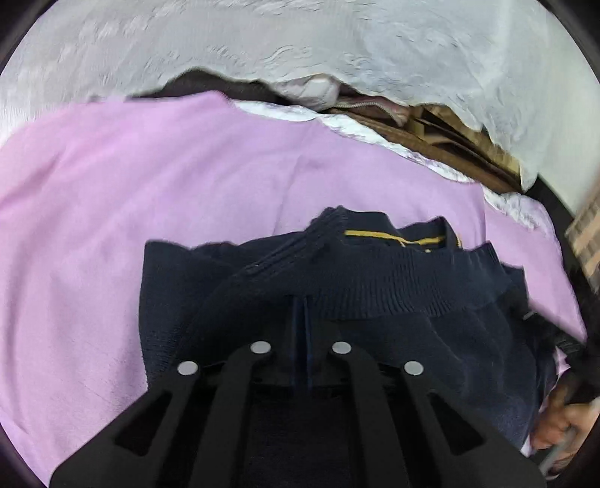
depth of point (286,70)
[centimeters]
Maybe 29.6 cm.
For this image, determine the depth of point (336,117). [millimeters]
That's 306 mm.
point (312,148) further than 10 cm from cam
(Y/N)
Y.
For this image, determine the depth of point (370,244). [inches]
Maybe 5.9 in.
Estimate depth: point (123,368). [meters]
It's about 0.072 m away.
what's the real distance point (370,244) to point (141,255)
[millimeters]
145 mm or so.
